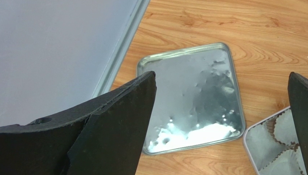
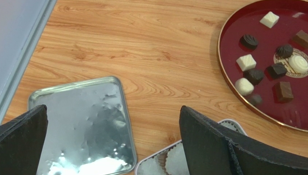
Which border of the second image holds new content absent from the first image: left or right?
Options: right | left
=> right
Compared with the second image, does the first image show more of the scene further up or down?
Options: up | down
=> down
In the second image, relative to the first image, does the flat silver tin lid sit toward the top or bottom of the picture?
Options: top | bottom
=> bottom
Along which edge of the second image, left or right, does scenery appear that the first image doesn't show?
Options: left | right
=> right
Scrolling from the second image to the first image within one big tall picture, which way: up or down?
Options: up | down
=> down
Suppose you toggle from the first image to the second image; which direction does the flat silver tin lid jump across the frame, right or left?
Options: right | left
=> left
